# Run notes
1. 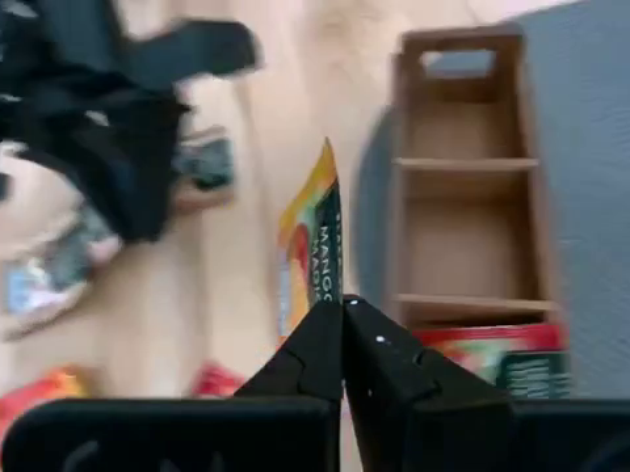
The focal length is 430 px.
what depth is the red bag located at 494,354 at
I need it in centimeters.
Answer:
Around 19.2 centimetres
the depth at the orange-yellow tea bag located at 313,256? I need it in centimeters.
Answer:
Around 13.3 centimetres
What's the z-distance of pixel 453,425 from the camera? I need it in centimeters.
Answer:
Around 4.7 centimetres
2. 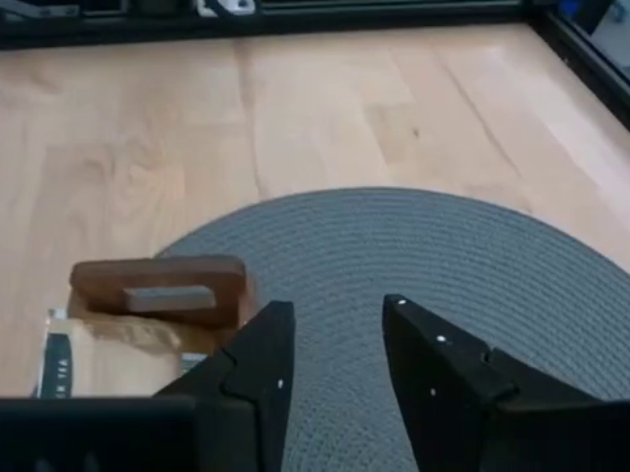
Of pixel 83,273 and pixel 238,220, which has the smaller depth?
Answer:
Pixel 83,273
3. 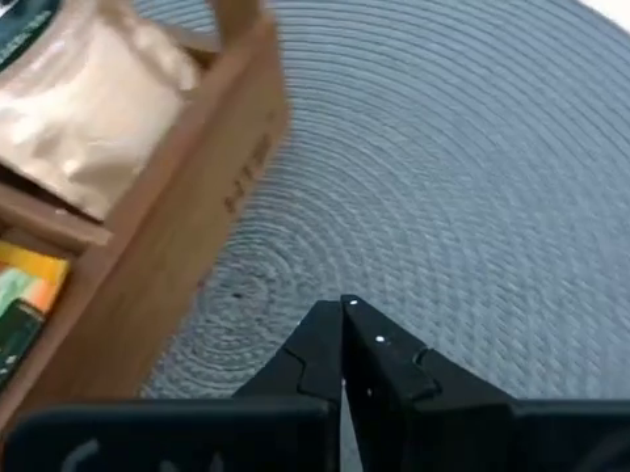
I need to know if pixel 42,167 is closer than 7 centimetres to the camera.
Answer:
No
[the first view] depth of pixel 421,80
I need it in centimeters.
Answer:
Around 28.0 centimetres
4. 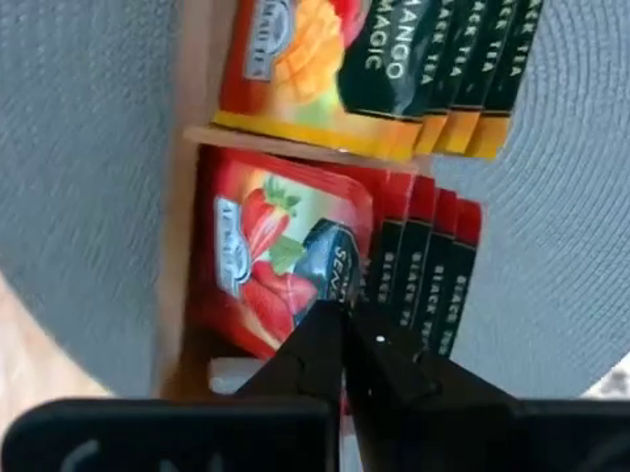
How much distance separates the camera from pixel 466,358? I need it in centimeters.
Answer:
Around 21.4 centimetres
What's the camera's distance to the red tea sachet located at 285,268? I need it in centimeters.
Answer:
Around 11.6 centimetres
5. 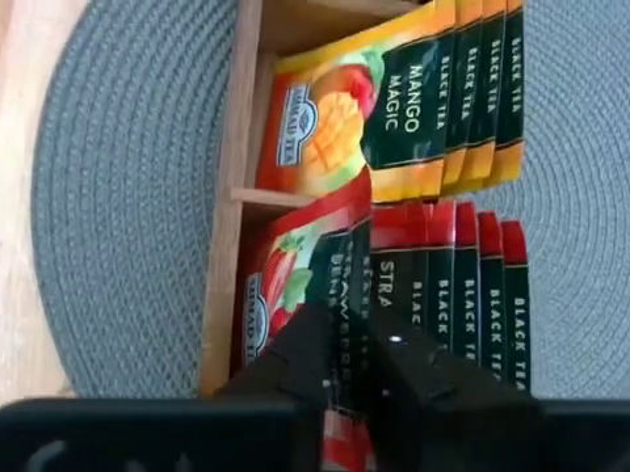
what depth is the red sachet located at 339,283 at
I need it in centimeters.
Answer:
Around 10.0 centimetres
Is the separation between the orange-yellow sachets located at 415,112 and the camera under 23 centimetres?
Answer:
Yes
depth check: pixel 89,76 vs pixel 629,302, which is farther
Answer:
Pixel 629,302
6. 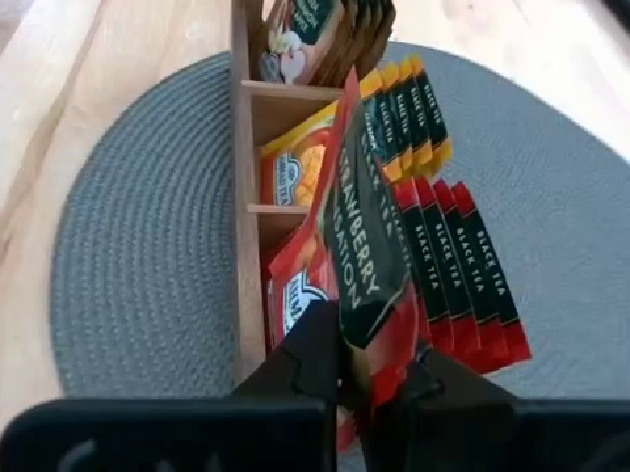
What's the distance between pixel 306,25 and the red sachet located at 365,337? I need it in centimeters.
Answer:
Around 17.9 centimetres
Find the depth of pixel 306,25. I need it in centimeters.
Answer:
Around 21.1 centimetres
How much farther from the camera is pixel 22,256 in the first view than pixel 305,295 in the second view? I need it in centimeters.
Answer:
6.2 centimetres
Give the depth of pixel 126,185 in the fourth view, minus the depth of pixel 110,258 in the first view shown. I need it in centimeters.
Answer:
-13.3 centimetres
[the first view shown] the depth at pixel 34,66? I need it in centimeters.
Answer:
Around 18.7 centimetres
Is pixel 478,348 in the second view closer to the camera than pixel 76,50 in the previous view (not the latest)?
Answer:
Yes
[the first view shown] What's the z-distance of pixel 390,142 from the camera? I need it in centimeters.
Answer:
Around 29.6 centimetres
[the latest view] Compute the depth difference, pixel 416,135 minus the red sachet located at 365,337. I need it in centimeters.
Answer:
Around 9.0 centimetres
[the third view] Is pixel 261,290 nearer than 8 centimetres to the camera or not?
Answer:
No
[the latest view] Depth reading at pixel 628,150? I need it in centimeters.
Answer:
Around 32.3 centimetres
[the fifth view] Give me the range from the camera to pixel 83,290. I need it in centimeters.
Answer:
Around 15.4 centimetres
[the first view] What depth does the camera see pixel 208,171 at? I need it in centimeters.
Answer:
Around 30.8 centimetres
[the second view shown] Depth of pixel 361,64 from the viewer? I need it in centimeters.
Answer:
Around 37.5 centimetres
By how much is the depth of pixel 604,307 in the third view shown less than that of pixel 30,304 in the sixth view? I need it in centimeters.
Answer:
4.5 centimetres
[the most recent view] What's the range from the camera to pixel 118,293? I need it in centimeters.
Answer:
Around 18.5 centimetres
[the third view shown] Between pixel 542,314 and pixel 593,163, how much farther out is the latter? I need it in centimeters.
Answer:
Around 2.2 centimetres
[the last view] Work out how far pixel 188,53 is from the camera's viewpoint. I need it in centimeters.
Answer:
Around 28.9 centimetres
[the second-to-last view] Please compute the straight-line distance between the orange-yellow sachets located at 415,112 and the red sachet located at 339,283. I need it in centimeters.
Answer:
Around 5.6 centimetres
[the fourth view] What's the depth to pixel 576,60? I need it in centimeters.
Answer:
Around 19.3 centimetres
